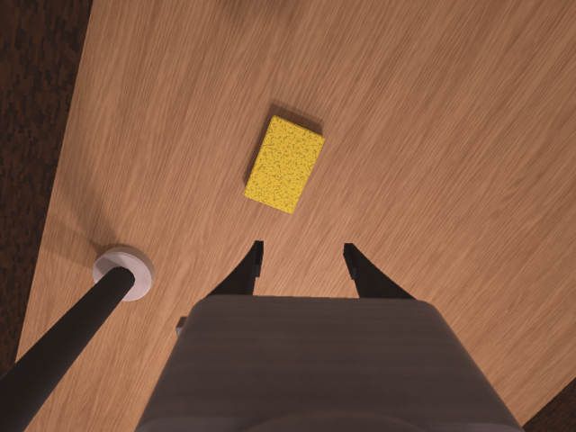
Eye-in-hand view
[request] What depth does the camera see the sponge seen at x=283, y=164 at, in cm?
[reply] I'd say 38.2 cm.
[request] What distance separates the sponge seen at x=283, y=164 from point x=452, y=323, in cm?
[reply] Close to 43.2 cm.
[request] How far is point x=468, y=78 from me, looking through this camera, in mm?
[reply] About 380 mm from the camera.
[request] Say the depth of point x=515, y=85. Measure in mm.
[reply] Around 385 mm.
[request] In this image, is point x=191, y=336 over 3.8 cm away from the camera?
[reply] Yes
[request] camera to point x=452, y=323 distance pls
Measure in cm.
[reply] 52.4 cm or so.
